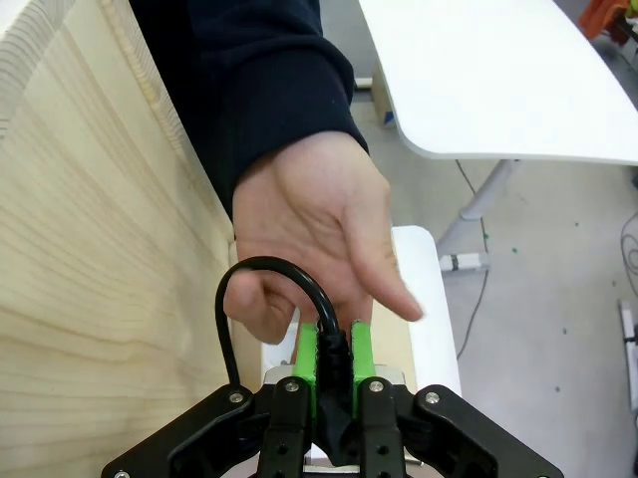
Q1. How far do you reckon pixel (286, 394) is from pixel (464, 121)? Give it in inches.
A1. 19.4 in

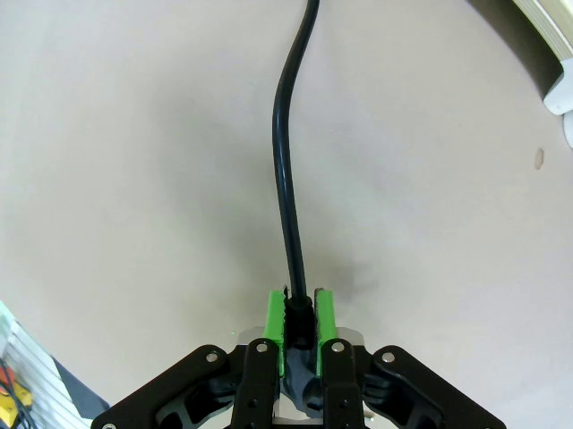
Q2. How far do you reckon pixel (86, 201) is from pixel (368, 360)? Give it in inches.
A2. 7.1 in

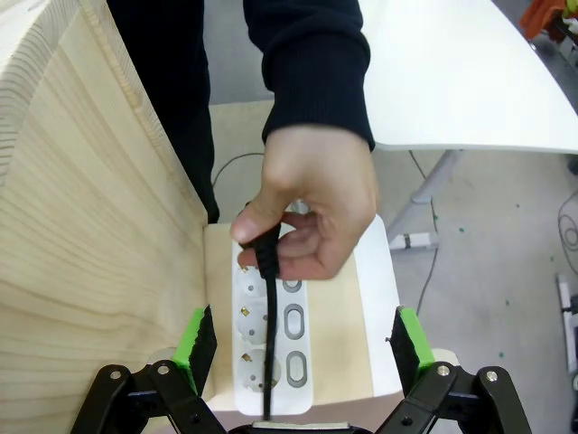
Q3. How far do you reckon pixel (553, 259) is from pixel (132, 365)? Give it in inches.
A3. 74.0 in

